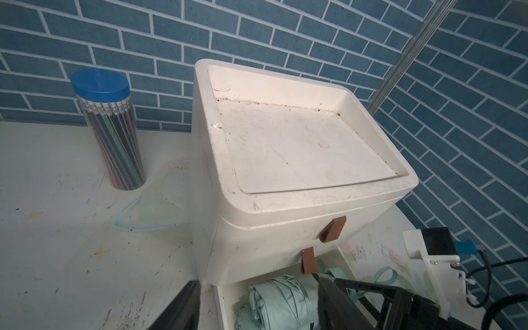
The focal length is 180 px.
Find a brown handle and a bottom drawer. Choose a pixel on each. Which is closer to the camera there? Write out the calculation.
Brown handle: pixel (330, 233), depth ≈ 21.6 cm
Bottom drawer: pixel (231, 294), depth ≈ 31.7 cm
Compare the depths: 21.6 < 31.7
Closer: brown handle
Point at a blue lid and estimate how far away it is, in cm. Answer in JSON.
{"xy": [99, 85], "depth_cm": 26.3}
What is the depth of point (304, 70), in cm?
56.3
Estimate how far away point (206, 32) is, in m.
0.430
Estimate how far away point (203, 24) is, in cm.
41.8
